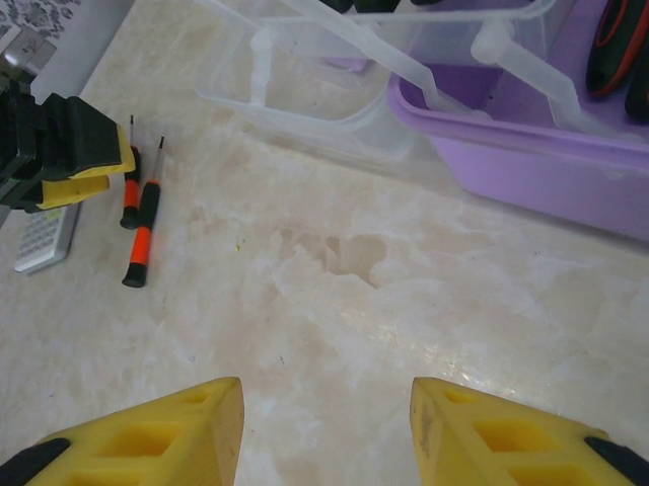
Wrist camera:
Query: A person stands in front of the camera, facing it. Which of their hands, right or left, is farther from the screwdriver @ <136, 273>?
a. left b. right
Result: a. left
Query: From the camera's view, which way, left or right, would the gripper need to slide to meet the calculator @ <46, 240>?
a. left b. right
Result: a. left
Query: To separate the calculator @ <46, 240> from the gripper, is it good advice to move the calculator @ <46, 240> toward the camera image's right?
a. no b. yes
Result: a. no
